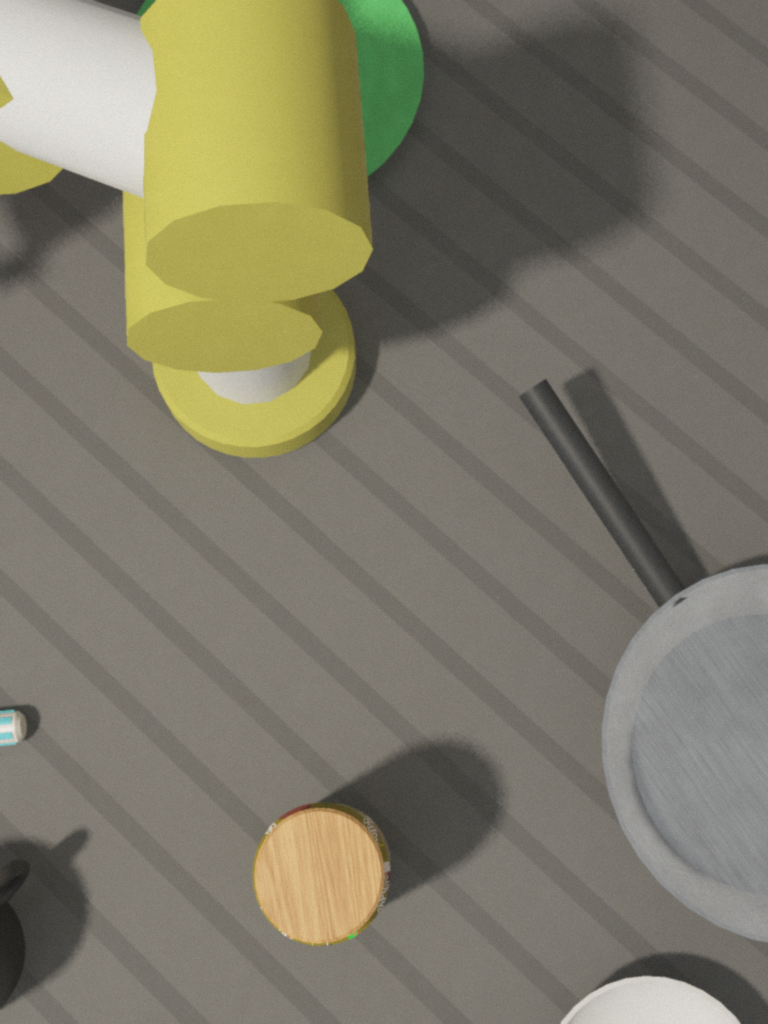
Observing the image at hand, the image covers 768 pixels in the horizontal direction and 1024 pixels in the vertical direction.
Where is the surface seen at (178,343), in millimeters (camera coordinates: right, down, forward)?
(-115, -95, 690)

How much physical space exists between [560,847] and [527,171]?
1.621 ft

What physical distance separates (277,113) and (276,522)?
368 millimetres

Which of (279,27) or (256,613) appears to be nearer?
(279,27)

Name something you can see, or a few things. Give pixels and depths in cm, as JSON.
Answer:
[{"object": "jar", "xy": [322, 873], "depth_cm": 68.3}]

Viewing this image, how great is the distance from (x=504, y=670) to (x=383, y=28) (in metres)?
0.499

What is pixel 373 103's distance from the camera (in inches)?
36.84

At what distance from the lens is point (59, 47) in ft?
1.943

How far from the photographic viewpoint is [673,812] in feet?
2.677

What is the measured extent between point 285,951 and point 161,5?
571 mm

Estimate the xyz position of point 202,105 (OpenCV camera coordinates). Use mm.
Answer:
(-82, -183, 555)

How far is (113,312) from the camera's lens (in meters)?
0.907

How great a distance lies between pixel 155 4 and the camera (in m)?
0.584

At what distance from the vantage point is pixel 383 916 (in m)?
0.806

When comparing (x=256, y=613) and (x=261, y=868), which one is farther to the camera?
(x=256, y=613)

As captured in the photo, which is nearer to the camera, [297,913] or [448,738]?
[297,913]

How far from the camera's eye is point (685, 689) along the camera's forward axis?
2.739ft

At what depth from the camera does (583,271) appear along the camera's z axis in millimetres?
912
